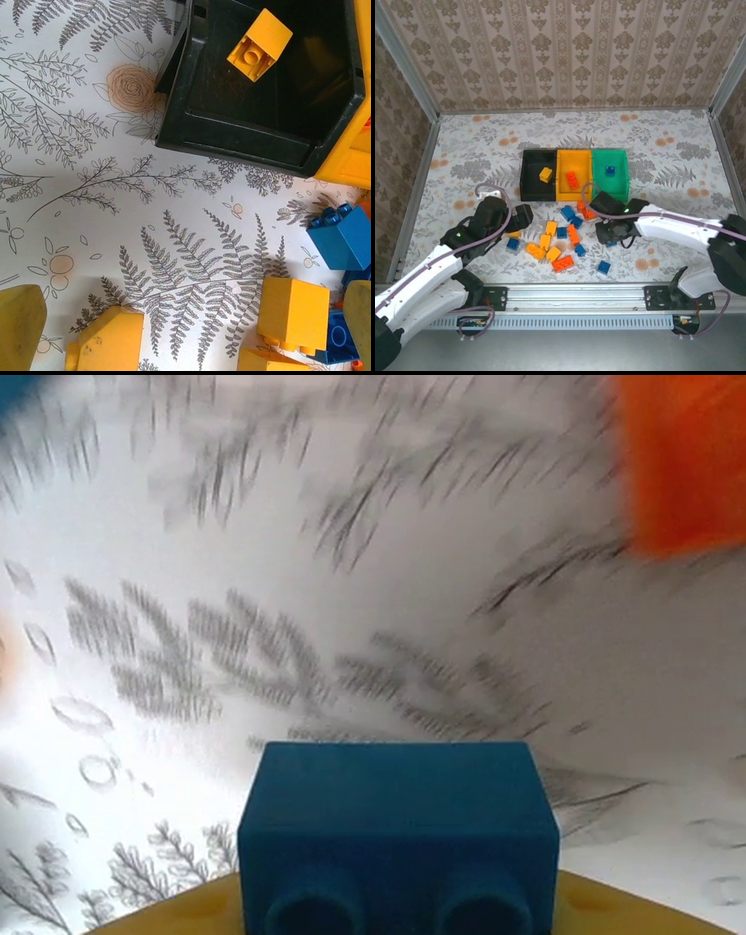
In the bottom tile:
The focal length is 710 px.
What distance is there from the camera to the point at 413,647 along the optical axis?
122 mm

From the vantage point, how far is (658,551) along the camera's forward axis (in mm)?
102

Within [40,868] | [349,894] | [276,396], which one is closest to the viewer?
[349,894]

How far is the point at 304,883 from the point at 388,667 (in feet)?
0.190

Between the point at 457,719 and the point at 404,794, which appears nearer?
the point at 404,794

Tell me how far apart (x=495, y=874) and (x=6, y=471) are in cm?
10.5

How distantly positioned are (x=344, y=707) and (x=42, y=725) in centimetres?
5.6

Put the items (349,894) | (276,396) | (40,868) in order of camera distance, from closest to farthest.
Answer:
(349,894), (276,396), (40,868)

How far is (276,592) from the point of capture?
0.122 meters

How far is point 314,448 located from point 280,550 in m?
0.018

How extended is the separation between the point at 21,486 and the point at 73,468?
0.40 inches

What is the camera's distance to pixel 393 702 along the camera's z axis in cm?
12.4

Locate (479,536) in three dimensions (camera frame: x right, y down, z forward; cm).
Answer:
(1.8, -2.0, 11.7)

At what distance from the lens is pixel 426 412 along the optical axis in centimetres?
11.3

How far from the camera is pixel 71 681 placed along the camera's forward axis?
0.129 meters

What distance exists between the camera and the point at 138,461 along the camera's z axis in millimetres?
119

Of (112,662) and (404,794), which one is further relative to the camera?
(112,662)

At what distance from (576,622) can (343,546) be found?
4.1 cm

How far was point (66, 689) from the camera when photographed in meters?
0.129

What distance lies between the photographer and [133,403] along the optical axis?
117 mm

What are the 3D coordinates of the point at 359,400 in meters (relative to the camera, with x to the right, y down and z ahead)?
(-0.002, -0.041, 0.114)

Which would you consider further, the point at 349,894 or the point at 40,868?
the point at 40,868

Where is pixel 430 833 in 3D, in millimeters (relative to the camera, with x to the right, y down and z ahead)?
(6, 17, 70)
